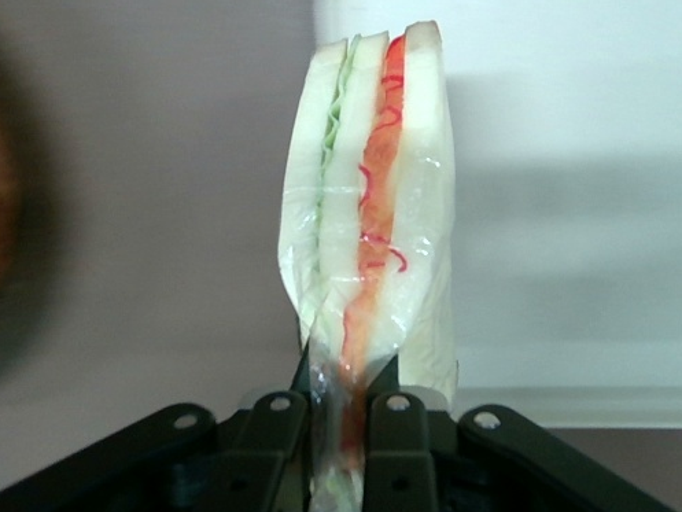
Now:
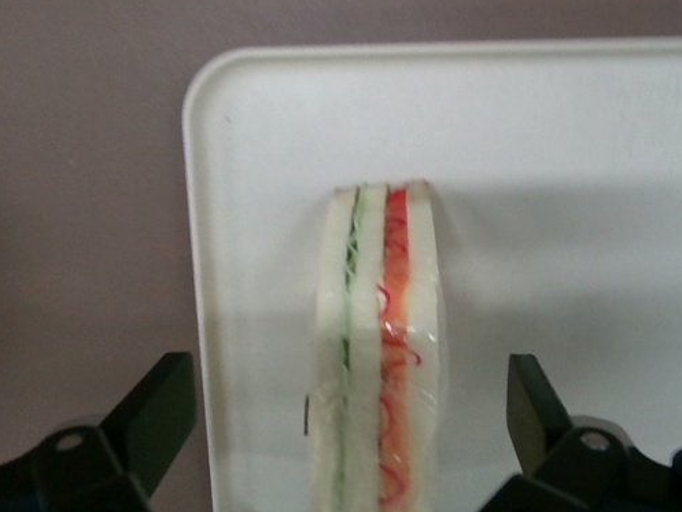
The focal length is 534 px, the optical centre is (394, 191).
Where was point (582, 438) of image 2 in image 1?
on the gripper
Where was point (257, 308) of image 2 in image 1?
hidden
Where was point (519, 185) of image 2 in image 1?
[639, 57]
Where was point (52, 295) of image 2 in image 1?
[202, 181]
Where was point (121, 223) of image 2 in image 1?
[262, 110]
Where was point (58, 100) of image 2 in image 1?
out of view
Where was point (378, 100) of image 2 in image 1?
out of view
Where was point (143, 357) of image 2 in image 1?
hidden
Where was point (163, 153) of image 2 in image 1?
[300, 42]
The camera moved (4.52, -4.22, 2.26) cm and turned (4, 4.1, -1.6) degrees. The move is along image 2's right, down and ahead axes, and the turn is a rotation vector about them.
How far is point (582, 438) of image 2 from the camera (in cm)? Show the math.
Same point in image 1: it moves with the camera, so can't triangulate
Depth ≈ 10.5 cm
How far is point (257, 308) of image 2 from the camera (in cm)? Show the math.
Same point in image 1: hidden, so can't triangulate
Depth ≈ 26.8 cm
